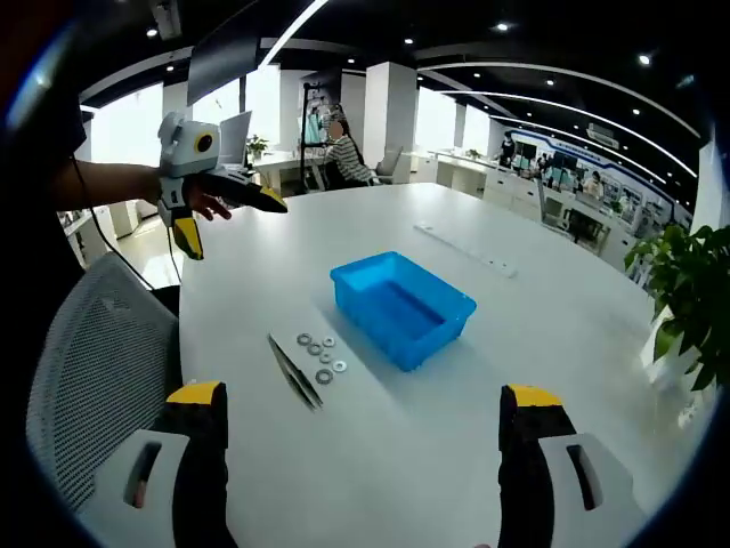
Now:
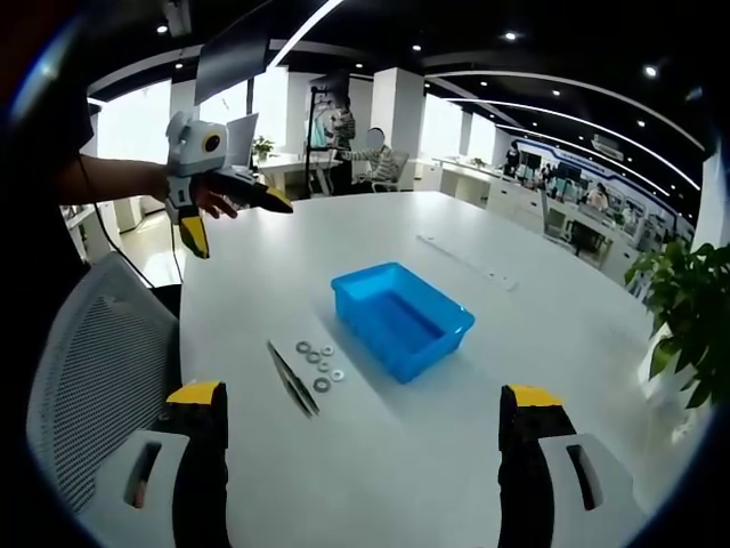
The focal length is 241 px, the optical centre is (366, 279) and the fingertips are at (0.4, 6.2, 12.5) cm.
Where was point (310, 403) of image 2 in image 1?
[312, 395]
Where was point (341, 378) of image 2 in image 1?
[343, 369]
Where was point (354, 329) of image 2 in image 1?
[355, 319]
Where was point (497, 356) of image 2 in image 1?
[499, 343]
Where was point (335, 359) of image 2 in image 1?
[337, 350]
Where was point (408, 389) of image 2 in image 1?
[412, 378]
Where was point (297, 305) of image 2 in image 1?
[296, 299]
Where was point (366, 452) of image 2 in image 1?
[371, 444]
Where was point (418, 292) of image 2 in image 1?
[418, 281]
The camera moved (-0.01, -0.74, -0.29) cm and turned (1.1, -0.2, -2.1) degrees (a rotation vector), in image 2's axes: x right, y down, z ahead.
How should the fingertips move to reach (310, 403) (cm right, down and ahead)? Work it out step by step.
In image 1: (312, 395)
Lens distortion: too large to triangulate
Depth ≈ 22.6 cm
Right of the camera ≈ -5.9 cm
Down from the camera ≈ 13.1 cm
From the fingertips = (right, down, depth) − fingertips = (-5.9, 13.1, 22.6) − (0.4, 6.2, 12.5) = (-6.3, 6.9, 10.1) cm
Would closing now pinch that exact spot? no
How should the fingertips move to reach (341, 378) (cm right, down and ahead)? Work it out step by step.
In image 1: (343, 369)
Lens distortion: small
Corrected for the turn = (343, 369) rotated by (-1.1, 0.2, 2.1) degrees = (340, 373)
Shift in y = 373 − 378 = -5 px, too small to triangulate
Depth ≈ 25.7 cm
Right of the camera ≈ -2.8 cm
Down from the camera ≈ 11.2 cm
From the fingertips = (right, down, depth) − fingertips = (-2.8, 11.2, 25.7) − (0.4, 6.2, 12.5) = (-3.2, 5.0, 13.2) cm
Would closing now pinch that exact spot? no
